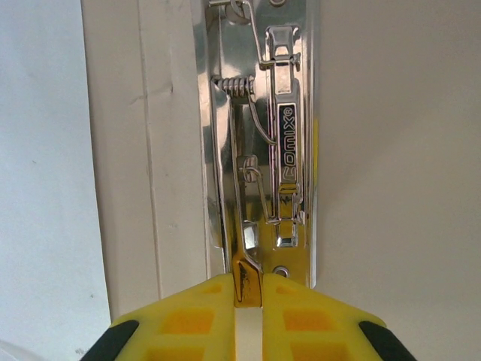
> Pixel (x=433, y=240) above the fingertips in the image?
yes
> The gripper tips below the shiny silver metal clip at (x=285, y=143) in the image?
yes
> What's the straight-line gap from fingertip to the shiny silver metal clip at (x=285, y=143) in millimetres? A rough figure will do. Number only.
48
